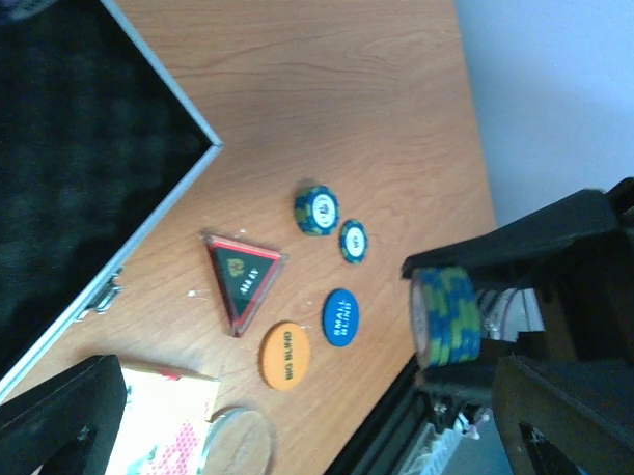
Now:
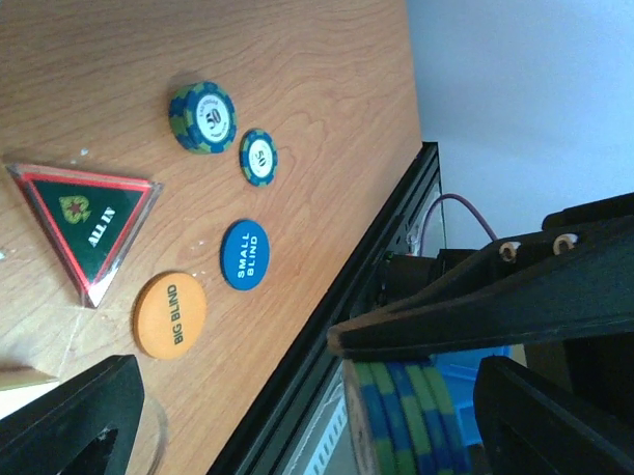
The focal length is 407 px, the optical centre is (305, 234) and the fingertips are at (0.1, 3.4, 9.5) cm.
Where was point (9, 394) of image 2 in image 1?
[195, 381]
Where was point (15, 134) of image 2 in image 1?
[208, 218]
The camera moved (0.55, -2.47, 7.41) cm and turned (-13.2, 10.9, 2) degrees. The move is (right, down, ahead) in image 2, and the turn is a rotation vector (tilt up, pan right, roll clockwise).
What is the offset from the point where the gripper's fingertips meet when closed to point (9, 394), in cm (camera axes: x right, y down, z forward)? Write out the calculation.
Same point in image 1: (195, 381)
Lens distortion: small
Without the rotation = (195, 381) rotated by (13.2, -10.9, -2) degrees = (119, 293)
Parallax in x = 119 - 9 = 110 px
Pixels from centre = 119 - 305 = -186 px
Depth = (focal length · move right - pixels from centre · move ahead) / parallax = (407 · 0.55 - (-186) · 7.41) / 110 = (223.85 - (-1378.26)) / 110 = 1602.11 / 110 = 14.6 cm
Right of the camera ≈ -10.8 cm
Down from the camera ≈ 5.8 cm
Offset = (right, down, depth) - fingertips = (-10.8, 5.8, 14.6) - (0.1, 3.4, 9.5) = (-10.9, 2.4, 5.1) cm
Would the fingertips close on that exact spot? no
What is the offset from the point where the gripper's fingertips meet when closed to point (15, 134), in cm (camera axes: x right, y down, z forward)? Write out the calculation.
Same point in image 1: (208, 218)
Lens distortion: small
Without the rotation = (208, 218) rotated by (13.2, -10.9, -2) degrees = (113, 122)
Parallax in x = 113 - 15 = 98 px
Pixels from centre = 113 - 305 = -192 px
Depth = (focal length · move right - pixels from centre · move ahead) / parallax = (407 · 0.55 - (-192) · 7.41) / 98 = (223.85 - (-1422.72)) / 98 = 1646.57 / 98 = 16.8 cm
Right of the camera ≈ -12.2 cm
Down from the camera ≈ -4.2 cm
Offset = (right, down, depth) - fingertips = (-12.2, -4.2, 16.8) - (0.1, 3.4, 9.5) = (-12.3, -7.6, 7.3) cm
Would the fingertips close on that exact spot? no
